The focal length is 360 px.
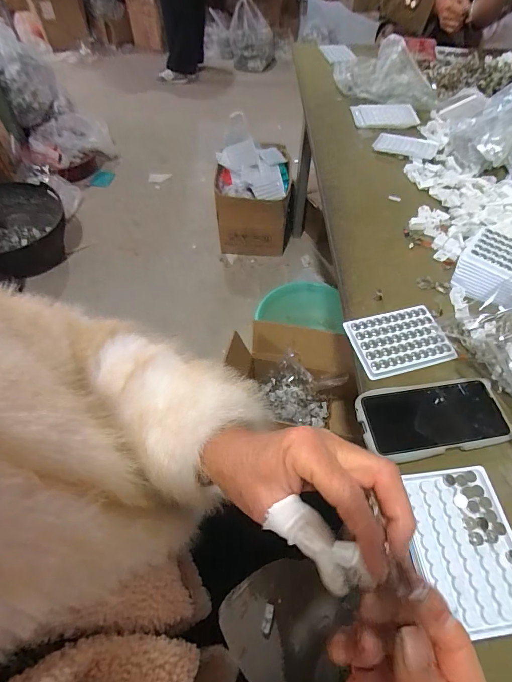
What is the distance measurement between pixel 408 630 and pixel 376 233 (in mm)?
560

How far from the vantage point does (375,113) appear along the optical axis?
0.839 meters

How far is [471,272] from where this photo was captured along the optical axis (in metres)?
0.503

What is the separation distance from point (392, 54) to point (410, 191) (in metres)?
0.491

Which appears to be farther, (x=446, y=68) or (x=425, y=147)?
(x=446, y=68)

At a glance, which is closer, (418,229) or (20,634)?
(20,634)

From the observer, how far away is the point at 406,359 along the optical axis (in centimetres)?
45.5

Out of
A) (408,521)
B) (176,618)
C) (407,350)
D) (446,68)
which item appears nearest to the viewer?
(408,521)

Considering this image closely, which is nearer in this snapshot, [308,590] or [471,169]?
[471,169]

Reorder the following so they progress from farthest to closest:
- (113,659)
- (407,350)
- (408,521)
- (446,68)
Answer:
(446,68)
(407,350)
(113,659)
(408,521)

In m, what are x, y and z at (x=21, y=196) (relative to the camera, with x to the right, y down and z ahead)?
(-0.935, -0.586, 1.503)

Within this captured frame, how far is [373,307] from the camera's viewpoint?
50.1 cm

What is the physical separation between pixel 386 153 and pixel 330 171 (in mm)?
147

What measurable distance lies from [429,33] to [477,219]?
1.103m

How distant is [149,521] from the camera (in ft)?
0.898

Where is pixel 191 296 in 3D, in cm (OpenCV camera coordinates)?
(-27.5, -19.7, 160.0)

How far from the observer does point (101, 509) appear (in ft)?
0.749

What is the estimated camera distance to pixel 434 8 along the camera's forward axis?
44.70 inches

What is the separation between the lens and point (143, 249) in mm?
1518

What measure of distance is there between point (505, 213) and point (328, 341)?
19.93 inches

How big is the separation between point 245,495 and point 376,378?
0.271m

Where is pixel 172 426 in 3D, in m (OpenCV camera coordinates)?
(-0.059, 0.063, 0.267)

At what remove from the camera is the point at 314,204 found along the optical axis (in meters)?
1.567
